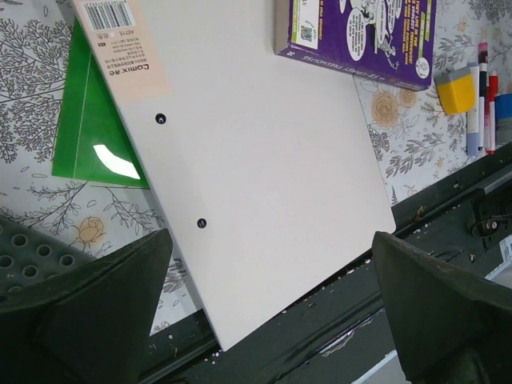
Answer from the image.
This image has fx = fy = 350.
(1) how much left or right till im lined up with the dark grey studded baseplate
Solution: 17.5 cm left or so.
(2) Estimate how much forward motion is left before the fingertips draw even with the dark grey studded baseplate.
Solution: 3.3 cm from the fingertips.
